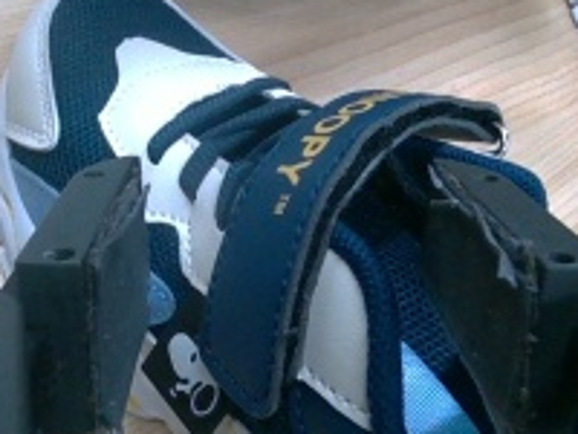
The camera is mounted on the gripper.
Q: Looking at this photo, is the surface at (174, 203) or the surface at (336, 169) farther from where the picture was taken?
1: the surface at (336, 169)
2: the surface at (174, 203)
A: 2: the surface at (174, 203)
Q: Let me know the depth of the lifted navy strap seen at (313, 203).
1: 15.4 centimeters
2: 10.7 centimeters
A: 2: 10.7 centimeters
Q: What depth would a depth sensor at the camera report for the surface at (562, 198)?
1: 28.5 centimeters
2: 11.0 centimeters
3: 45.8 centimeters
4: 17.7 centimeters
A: 1: 28.5 centimeters
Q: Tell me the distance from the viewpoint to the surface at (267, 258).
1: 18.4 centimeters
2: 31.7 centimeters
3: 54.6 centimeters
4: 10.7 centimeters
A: 4: 10.7 centimeters
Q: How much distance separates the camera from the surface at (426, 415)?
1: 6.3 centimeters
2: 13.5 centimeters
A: 2: 13.5 centimeters
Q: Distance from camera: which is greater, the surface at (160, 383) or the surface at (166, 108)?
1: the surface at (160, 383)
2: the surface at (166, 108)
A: 2: the surface at (166, 108)
